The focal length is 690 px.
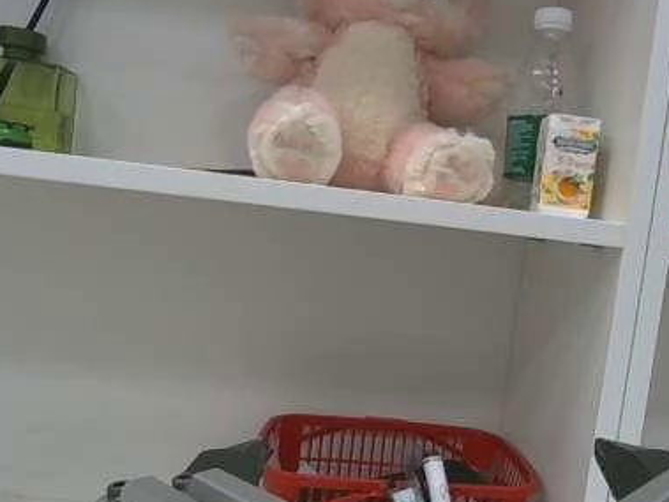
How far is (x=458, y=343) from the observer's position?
28.18 inches

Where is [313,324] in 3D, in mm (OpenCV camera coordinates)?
(-21, 76, 710)

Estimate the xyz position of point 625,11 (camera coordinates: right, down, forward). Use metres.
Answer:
(0.227, -0.186, 0.527)

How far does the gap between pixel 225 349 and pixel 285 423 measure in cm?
9.7

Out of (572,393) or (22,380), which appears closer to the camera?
(572,393)

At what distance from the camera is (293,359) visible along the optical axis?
0.71 m

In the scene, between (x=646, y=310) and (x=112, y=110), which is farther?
(x=112, y=110)

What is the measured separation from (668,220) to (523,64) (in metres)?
0.19

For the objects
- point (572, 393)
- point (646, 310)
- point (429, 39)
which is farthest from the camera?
point (429, 39)

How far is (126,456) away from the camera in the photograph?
710 mm

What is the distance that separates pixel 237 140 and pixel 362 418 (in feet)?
1.01

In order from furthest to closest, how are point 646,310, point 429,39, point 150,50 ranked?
point 150,50, point 429,39, point 646,310

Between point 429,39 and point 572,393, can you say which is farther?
point 429,39

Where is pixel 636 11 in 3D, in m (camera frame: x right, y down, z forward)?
(0.227, -0.180, 0.508)

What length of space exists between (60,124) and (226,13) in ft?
0.61

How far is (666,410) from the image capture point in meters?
0.73

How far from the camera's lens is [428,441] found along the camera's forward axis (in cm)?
70.7

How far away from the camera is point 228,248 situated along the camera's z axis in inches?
27.68

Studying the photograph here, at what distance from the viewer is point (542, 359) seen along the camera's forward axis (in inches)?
24.29

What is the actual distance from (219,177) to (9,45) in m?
0.31

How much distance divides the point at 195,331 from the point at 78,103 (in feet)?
0.81

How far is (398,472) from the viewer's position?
701 millimetres

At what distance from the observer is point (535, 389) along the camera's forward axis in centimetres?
62.8
